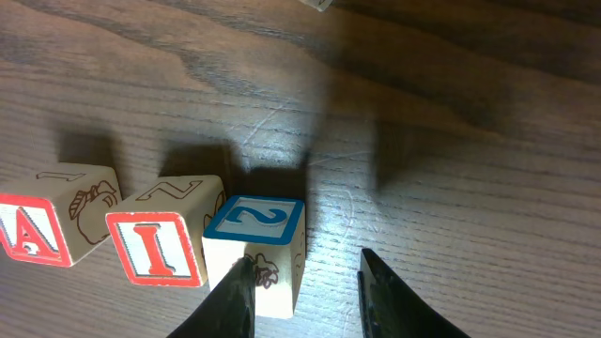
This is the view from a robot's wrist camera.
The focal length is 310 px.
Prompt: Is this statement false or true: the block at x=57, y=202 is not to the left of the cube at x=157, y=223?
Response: false

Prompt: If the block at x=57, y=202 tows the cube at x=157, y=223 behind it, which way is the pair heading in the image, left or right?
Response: left

